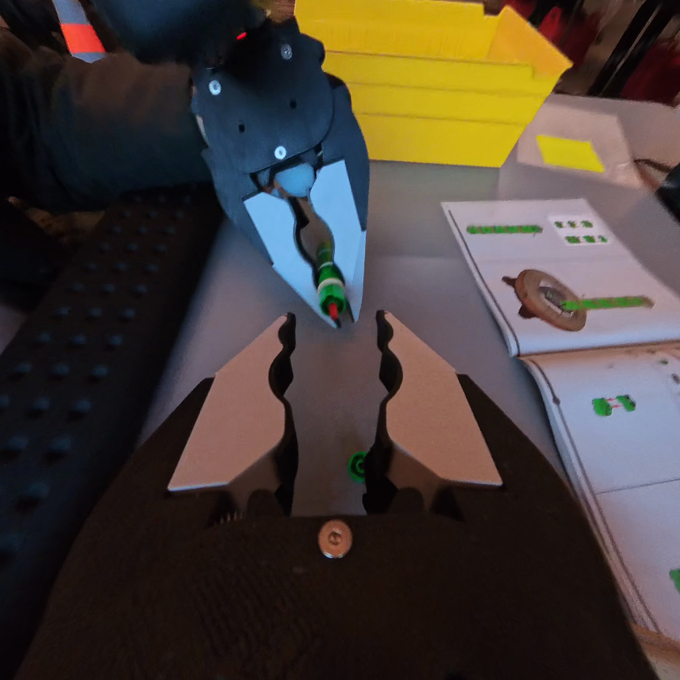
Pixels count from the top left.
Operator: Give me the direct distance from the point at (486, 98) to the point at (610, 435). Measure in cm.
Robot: 33.1 centimeters
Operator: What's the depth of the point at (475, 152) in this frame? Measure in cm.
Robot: 34.5 centimeters
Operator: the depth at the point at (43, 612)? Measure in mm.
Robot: 124 millimeters
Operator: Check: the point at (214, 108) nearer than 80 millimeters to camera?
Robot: no
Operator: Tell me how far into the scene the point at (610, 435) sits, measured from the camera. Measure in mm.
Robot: 186 millimeters
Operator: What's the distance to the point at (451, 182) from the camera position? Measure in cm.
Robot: 34.2 centimeters
